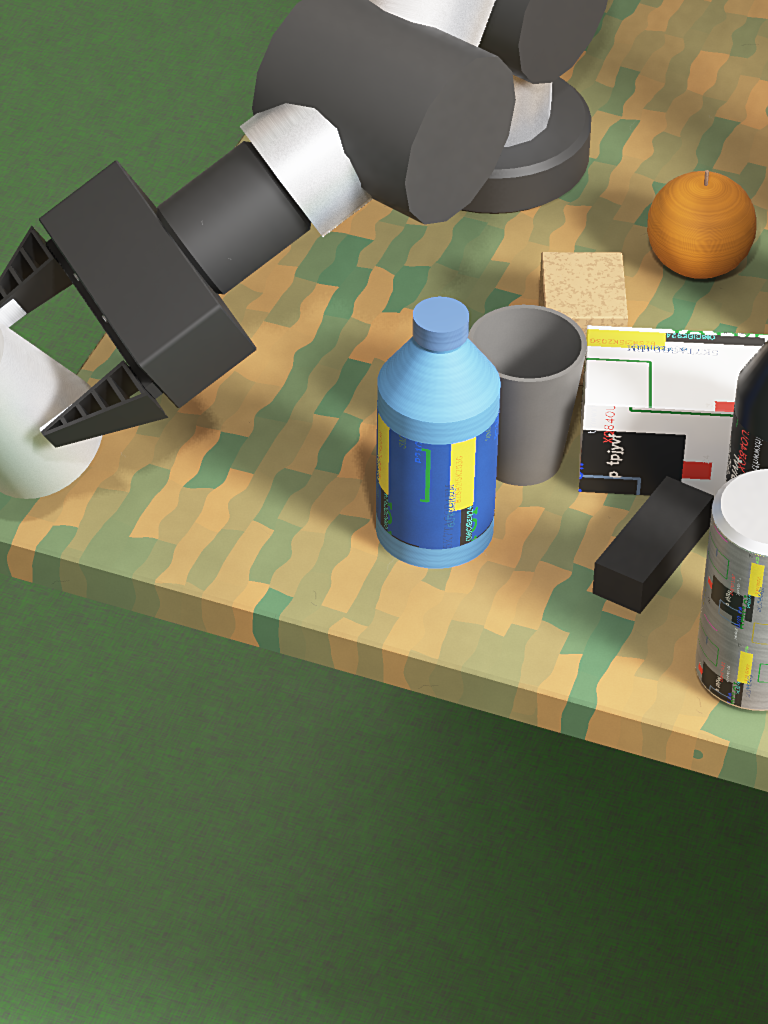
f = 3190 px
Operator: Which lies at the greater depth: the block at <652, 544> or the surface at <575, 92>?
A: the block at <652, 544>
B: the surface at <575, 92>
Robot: B
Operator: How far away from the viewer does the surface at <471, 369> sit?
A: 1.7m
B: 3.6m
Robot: A
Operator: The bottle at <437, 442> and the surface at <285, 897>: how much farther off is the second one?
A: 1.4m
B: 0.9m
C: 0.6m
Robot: B
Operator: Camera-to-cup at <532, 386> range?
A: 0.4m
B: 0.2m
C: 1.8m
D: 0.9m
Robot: C
